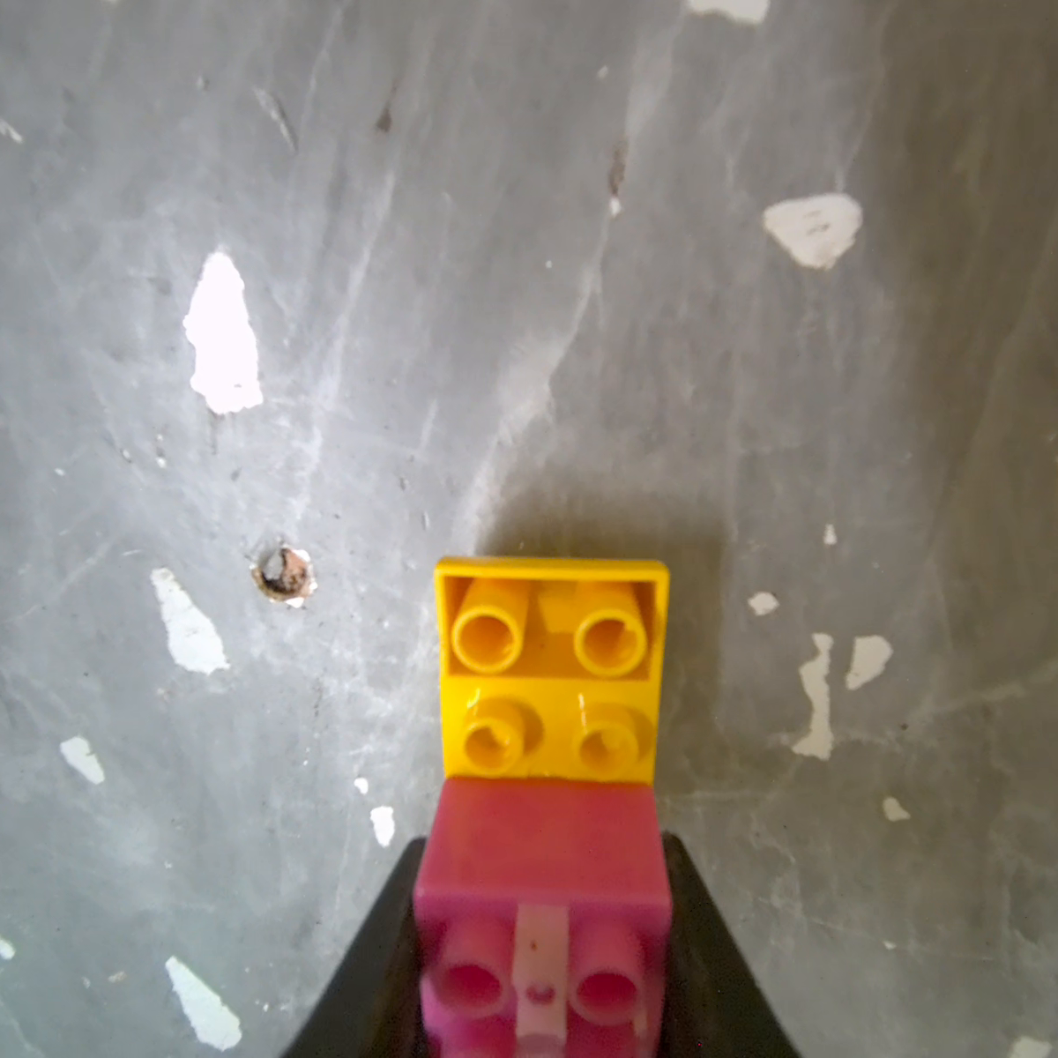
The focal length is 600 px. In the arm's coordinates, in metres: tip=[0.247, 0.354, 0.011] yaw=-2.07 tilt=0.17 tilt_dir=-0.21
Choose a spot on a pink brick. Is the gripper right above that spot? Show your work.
Pink brick: at (541, 916)
Spot straight below the gripper: (536, 872)
Gap right in the image ≈ 0.002 m
Gap up in the image ≈ 0.013 m (measured parallel to the ground, though from here the point appears below the landing spot)
Image right, in the arm's axes = (cos(yaw), sin(yaw)) = (cos(-2.07), sin(-2.07)) = (-0.479, -0.878)
Image up, in the arm's axes = (-sin(yaw), cos(yaw)) = (0.878, -0.479)
Move = gap right · image right + gap up · image up = 0.002 · (-0.479, -0.878) + 0.013 · (0.878, -0.479) = (0.010, -0.008) m
New position = tip + move = (0.247, 0.354) + (0.010, -0.008) = (0.257, 0.346) m
Length of the move = √(0.010² + (-0.008)²) = 0.013 m
Lined up (within 0.02 m)? 0.013 < 0.02, so yes
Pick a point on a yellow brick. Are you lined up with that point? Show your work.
Yellow brick: at (551, 677)
Spot straight below the gripper: (536, 872)
Gap right in the image ≈ 0.002 m
Gap up in the image ≈ 0.033 m
Image right, in the arm's axes = (cos(yaw), sin(yaw)) = (cos(-2.07), sin(-2.07)) = (-0.479, -0.878)
Image up, in the arm's axes = (-sin(yaw), cos(yaw)) = (0.878, -0.479)
Move = gap right · image right + gap up · image up = 0.002 · (-0.479, -0.878) + 0.033 · (0.878, -0.479) = (0.028, -0.018) m
New position = tip + move = (0.247, 0.354) + (0.028, -0.018) = (0.275, 0.336) m
Length of the move = √(0.028² + (-0.018)²) = 0.033 m
Lined up (within 0.02 m)? 0.033 ≥ 0.02, so no
